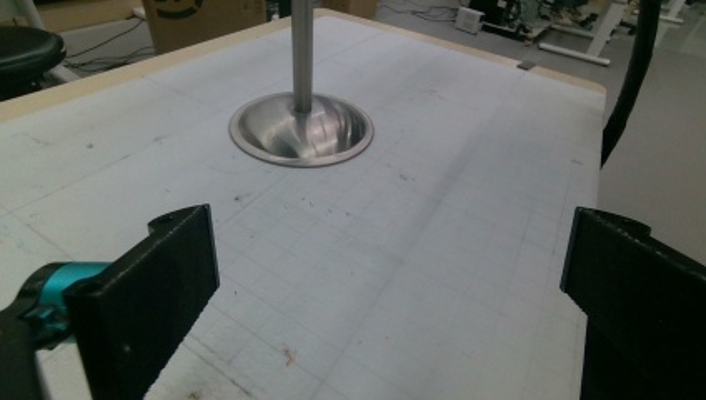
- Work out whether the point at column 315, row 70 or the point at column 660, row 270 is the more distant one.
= point at column 315, row 70
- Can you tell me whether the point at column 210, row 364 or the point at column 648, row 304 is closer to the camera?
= point at column 648, row 304
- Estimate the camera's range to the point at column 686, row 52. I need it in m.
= 3.346
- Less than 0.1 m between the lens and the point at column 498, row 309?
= No.
